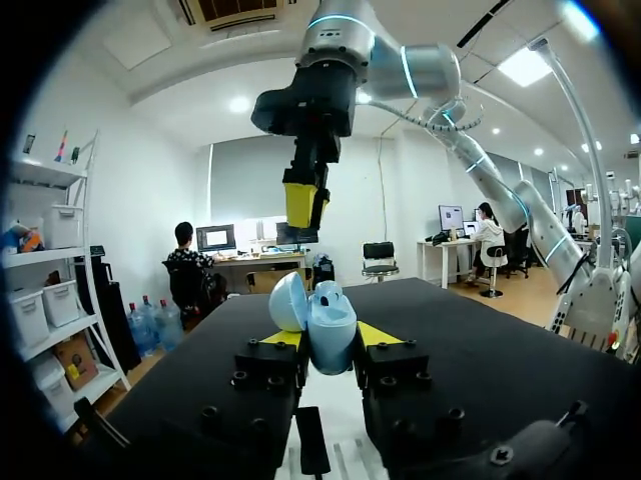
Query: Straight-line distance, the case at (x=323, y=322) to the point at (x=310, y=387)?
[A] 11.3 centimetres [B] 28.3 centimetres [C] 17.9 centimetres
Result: C
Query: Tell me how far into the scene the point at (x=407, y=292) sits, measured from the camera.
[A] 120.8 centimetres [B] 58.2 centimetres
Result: B
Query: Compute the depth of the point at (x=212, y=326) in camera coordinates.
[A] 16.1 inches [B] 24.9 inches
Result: A
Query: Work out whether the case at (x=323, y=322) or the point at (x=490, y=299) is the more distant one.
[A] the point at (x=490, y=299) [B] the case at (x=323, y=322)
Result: A
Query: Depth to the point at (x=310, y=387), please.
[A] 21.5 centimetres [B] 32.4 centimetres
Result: A
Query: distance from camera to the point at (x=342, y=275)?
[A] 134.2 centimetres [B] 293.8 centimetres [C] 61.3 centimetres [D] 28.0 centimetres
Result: B
